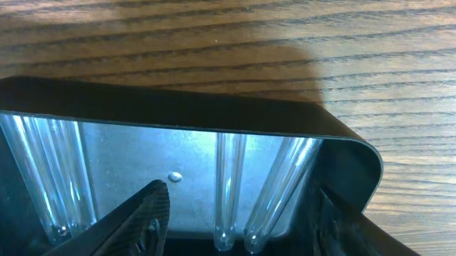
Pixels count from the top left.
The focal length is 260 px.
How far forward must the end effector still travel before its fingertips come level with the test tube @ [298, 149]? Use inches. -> about 1.7 inches
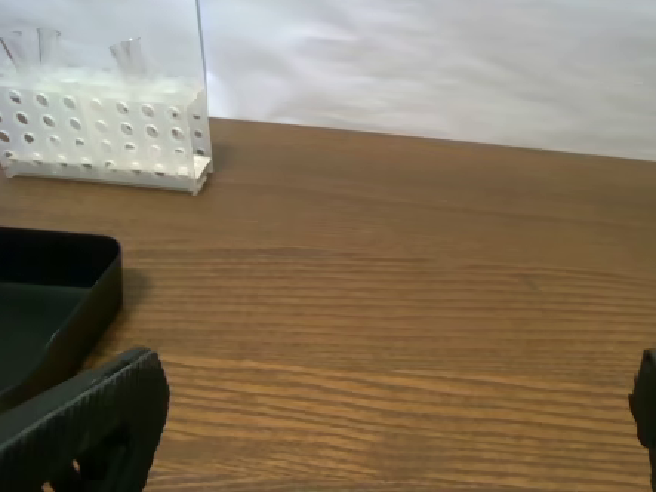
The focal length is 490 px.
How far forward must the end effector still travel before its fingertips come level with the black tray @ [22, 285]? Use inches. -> about 7.8 inches
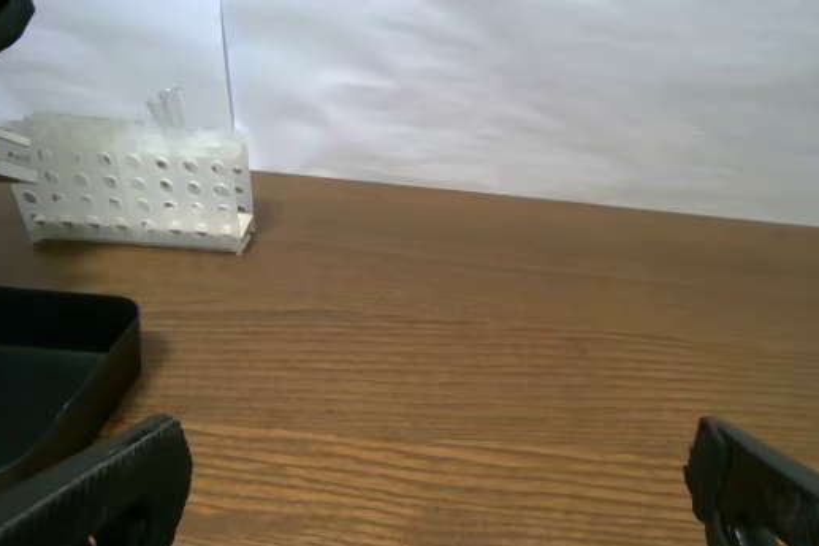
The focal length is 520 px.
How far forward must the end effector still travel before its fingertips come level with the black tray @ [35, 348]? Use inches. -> about 7.8 inches
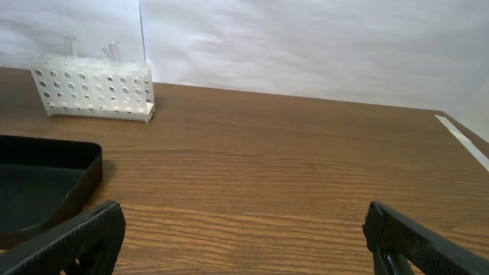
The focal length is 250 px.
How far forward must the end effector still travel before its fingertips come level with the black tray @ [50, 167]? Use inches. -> about 7.9 inches
